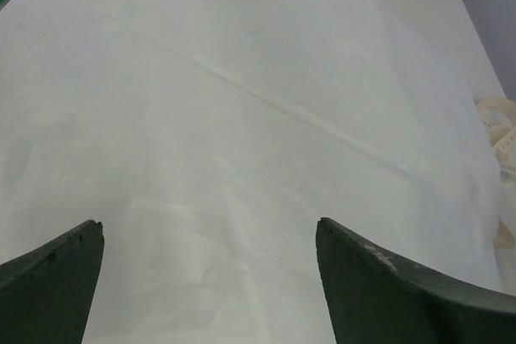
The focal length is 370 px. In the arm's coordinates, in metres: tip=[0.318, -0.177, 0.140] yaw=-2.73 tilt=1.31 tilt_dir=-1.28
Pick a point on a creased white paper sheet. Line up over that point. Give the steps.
Creased white paper sheet: pixel (200, 110)
Going straight down, the gripper lands at: (135, 274)
Offset right in the image ≈ 0.046 m
Offset up in the image ≈ 0.143 m
Image right, in the arm's axes = (cos(yaw), sin(yaw)) = (cos(-2.73), sin(-2.73)) = (-0.916, -0.400)
Image up, in the arm's axes = (-sin(yaw), cos(yaw)) = (0.400, -0.916)
Move = offset right × image right + offset up × image up = 0.046 × (-0.916, -0.400) + 0.143 × (0.400, -0.916) = (0.015, -0.149) m
New position = tip + move = (0.318, -0.177) + (0.015, -0.149) = (0.333, -0.326) m
Distance to move = √(0.015² + (-0.149)²) = 0.150 m
Lined up before moving (within 0.02 m)? 0.150 ≥ 0.02, so no
